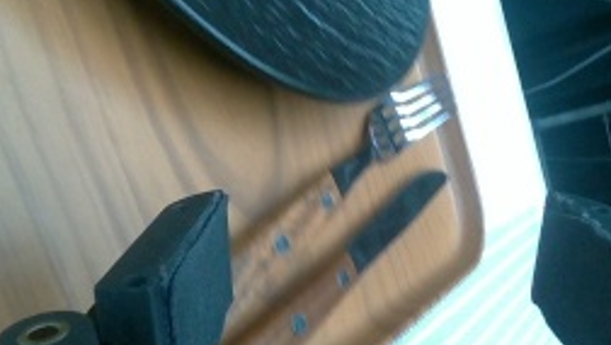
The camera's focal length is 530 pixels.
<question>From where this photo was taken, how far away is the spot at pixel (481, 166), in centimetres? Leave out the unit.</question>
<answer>32.0</answer>
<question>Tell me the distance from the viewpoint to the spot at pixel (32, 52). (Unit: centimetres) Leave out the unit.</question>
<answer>12.0</answer>
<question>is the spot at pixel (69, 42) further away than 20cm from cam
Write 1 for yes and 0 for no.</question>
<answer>0</answer>
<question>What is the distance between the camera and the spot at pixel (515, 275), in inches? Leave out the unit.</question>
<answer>12.7</answer>
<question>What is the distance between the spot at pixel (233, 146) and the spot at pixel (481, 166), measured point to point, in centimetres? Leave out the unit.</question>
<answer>20.6</answer>
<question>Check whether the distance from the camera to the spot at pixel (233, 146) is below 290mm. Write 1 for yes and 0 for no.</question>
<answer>1</answer>
